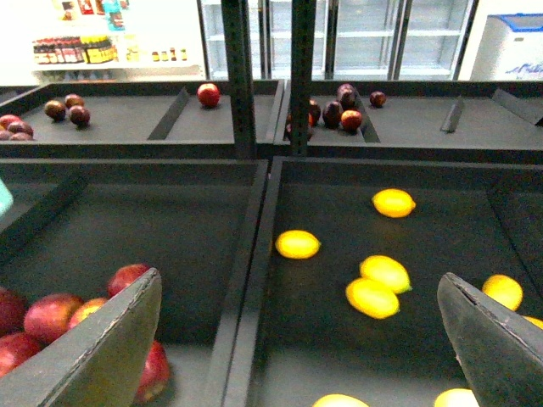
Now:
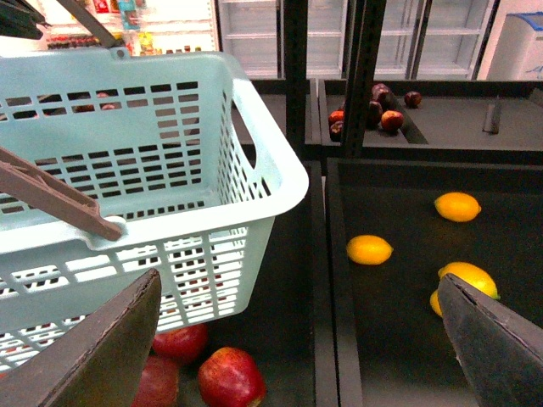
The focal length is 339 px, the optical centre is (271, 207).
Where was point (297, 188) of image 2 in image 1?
moved
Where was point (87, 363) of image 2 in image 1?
on the gripper
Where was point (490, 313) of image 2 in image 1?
on the gripper
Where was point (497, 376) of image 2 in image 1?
on the gripper
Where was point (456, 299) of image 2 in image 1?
on the gripper
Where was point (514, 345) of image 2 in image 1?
on the gripper
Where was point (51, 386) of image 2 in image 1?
on the gripper
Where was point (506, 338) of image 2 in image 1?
on the gripper
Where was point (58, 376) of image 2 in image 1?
on the gripper
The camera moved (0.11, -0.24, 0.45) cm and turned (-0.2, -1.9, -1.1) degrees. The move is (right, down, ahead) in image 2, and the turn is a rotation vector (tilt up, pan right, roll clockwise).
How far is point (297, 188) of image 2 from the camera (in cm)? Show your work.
In image 1: it moved, so can't triangulate
Depth by eye ≈ 23.4 cm
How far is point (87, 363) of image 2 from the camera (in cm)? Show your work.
In image 1: it moves with the camera, so can't triangulate
Depth by eye ≈ 6.5 cm
